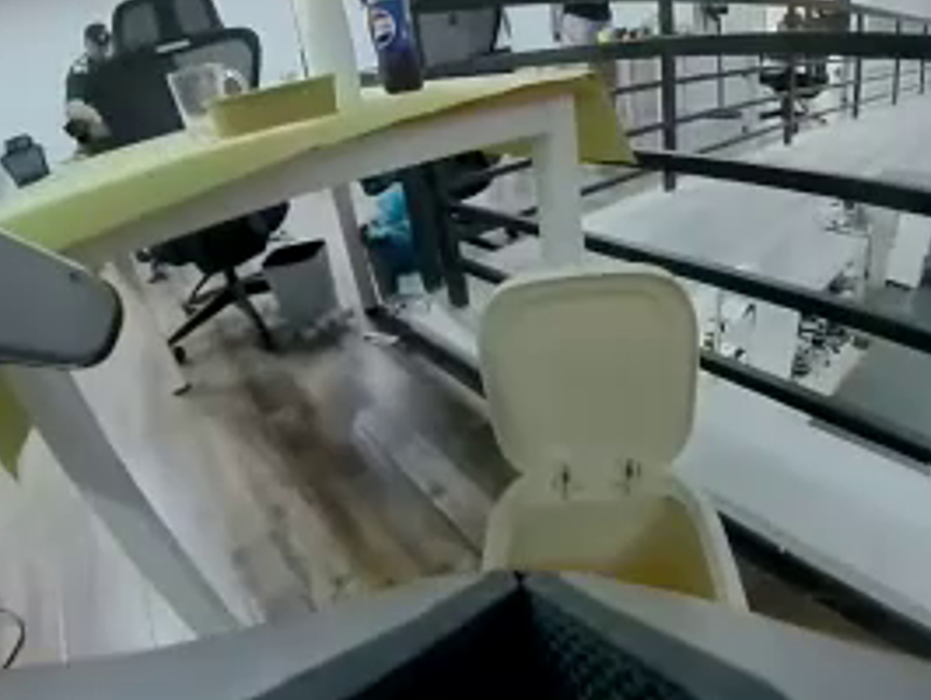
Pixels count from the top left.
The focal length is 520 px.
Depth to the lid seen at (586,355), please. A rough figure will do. The depth is 0.44 m.
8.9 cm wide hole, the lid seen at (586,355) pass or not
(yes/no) No
